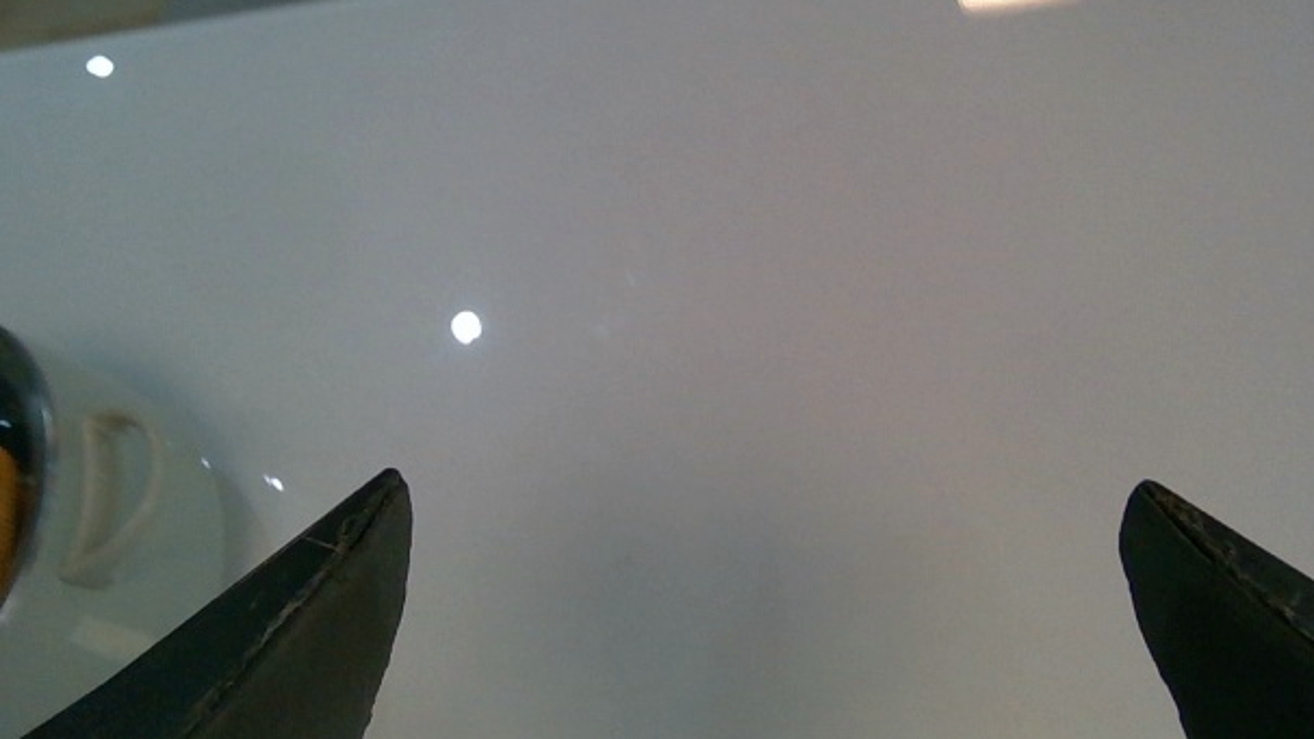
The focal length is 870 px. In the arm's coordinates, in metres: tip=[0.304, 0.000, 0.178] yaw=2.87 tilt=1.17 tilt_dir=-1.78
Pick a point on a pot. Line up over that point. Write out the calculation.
Pot: pixel (100, 501)
Spot straight below the gripper: below the image
Gap right in the image: about -0.282 m
Gap up in the image: about 0.105 m
Image right, in the arm's axes = (cos(yaw), sin(yaw)) = (cos(2.87), sin(2.87)) = (-0.963, 0.268)
Image up, in the arm's axes = (-sin(yaw), cos(yaw)) = (-0.268, -0.963)
Move = gap right * image right + gap up * image up = -0.282 * (-0.963, 0.268) + 0.105 * (-0.268, -0.963) = (0.243, -0.177) m
Goal = tip + move = (0.304, 0.000) + (0.243, -0.177) = (0.547, -0.177) m
Length of the move = sqrt(0.243^2 + (-0.177)^2) = 0.301 m
Already lined up (within 0.02 m)? 0.301 >= 0.02, so no
